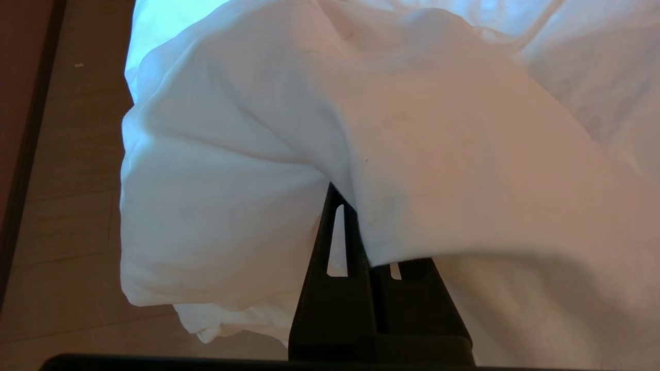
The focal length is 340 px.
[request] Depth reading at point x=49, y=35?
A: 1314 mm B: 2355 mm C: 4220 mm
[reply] A
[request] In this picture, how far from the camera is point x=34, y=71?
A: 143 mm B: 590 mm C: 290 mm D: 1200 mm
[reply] D
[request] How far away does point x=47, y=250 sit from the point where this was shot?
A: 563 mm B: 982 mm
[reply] B
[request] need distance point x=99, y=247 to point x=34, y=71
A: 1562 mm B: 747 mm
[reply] B
